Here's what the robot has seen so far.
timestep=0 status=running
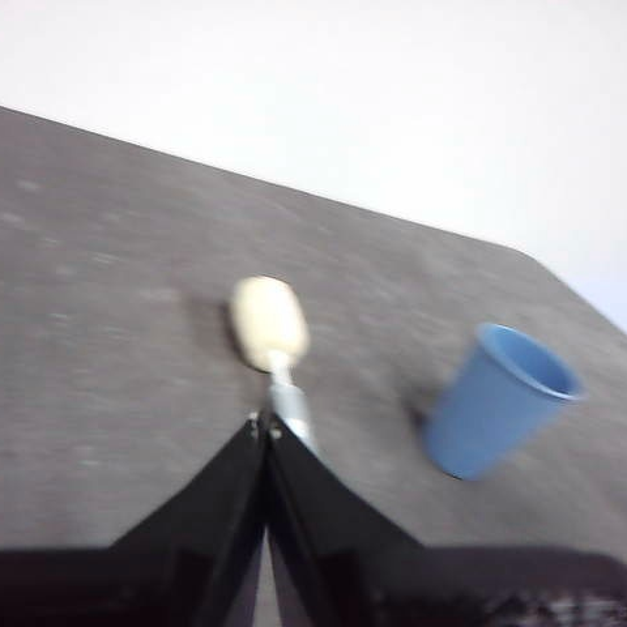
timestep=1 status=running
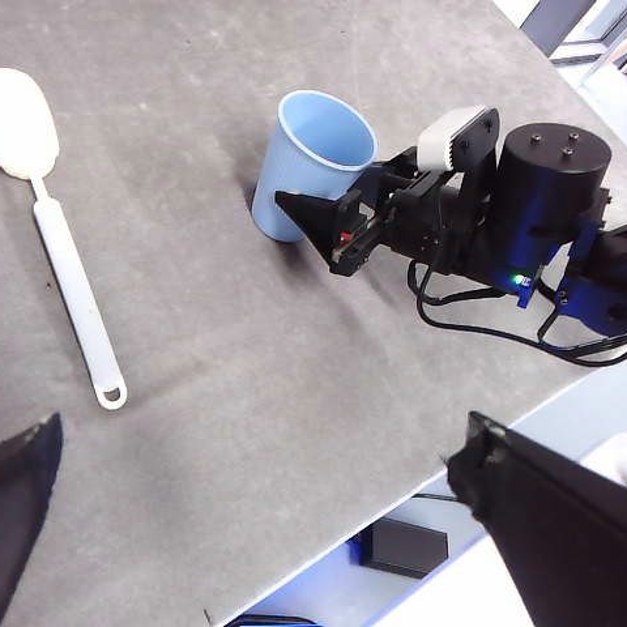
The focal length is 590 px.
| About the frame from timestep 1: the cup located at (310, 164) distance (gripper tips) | 13.0 in |
